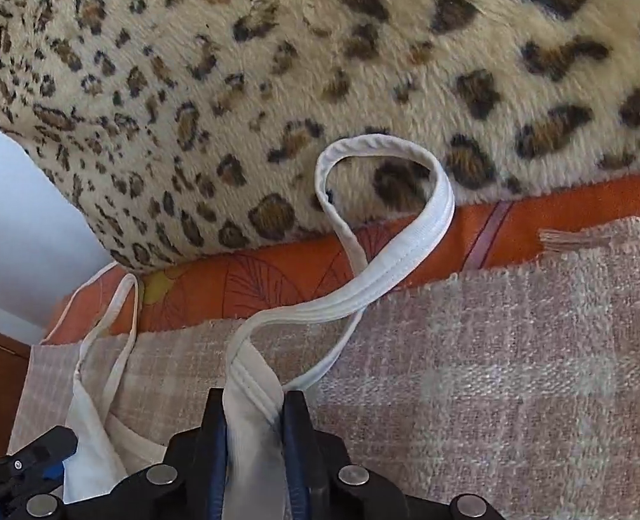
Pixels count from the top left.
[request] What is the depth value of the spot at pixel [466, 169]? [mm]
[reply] Roughly 117 mm
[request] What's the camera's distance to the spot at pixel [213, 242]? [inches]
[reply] Roughly 7.8 in
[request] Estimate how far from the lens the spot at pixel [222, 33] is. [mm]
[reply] Roughly 127 mm
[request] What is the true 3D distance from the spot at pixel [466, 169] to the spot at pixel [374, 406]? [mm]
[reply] Roughly 79 mm
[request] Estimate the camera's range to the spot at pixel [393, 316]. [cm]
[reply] Roughly 12.9 cm
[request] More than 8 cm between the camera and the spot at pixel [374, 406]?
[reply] Yes
